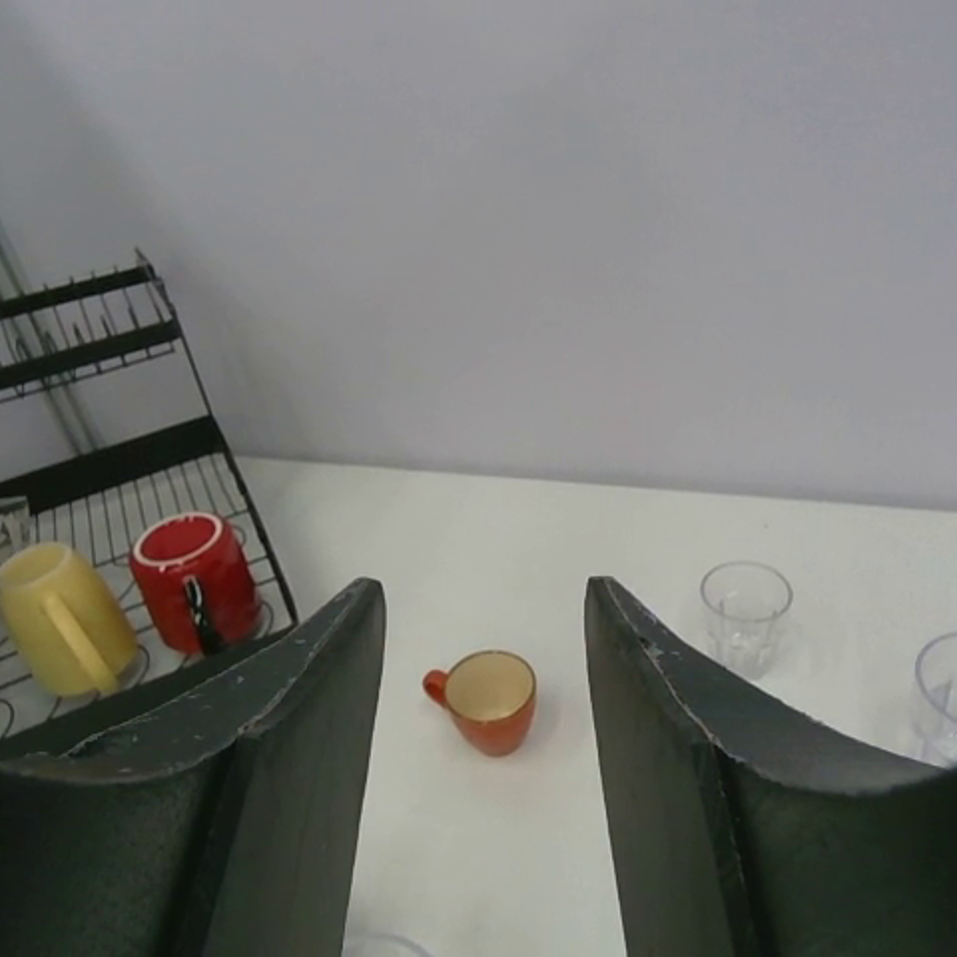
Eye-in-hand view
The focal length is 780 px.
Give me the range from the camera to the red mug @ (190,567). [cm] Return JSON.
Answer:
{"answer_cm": 60.0}
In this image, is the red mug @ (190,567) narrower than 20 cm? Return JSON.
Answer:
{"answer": true}
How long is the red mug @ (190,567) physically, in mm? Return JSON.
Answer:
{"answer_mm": 117}
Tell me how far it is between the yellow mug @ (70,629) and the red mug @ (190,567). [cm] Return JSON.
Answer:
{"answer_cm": 9.4}
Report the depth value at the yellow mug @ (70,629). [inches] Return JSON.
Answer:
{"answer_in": 22.6}
